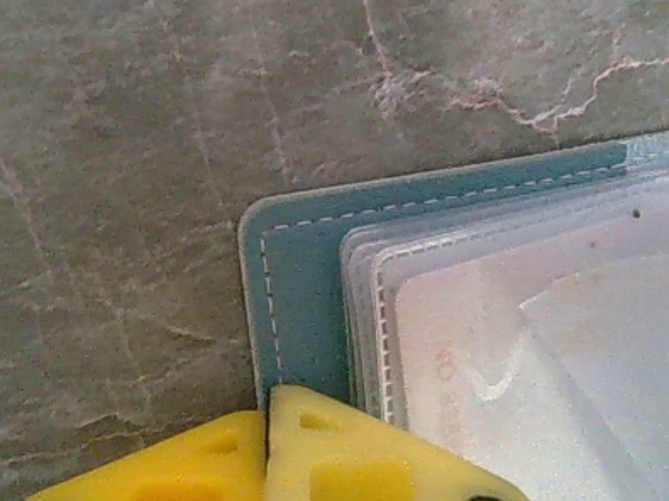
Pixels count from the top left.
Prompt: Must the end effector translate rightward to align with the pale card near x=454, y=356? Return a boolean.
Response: True

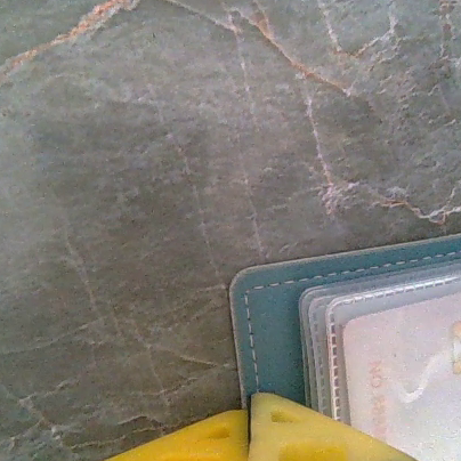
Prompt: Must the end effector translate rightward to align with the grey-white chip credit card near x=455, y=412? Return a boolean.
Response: True

